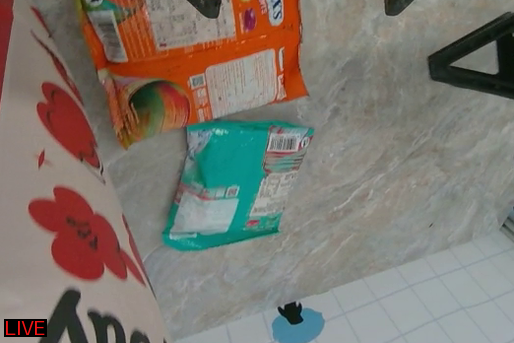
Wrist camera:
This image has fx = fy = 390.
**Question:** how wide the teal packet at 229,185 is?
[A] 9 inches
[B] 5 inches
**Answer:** B

